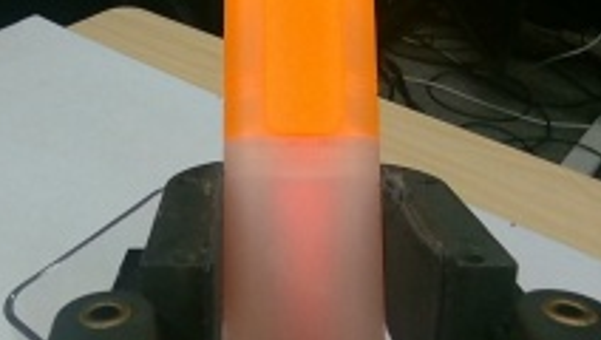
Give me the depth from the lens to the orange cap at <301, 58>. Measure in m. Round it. 0.09 metres
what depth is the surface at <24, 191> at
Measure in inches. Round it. 13 inches
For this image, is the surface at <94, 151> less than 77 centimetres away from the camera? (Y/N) Y
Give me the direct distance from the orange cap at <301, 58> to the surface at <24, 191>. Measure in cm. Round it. 27 centimetres
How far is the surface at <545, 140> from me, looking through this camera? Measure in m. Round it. 1.52 metres
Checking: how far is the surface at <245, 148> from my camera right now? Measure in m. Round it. 0.09 metres
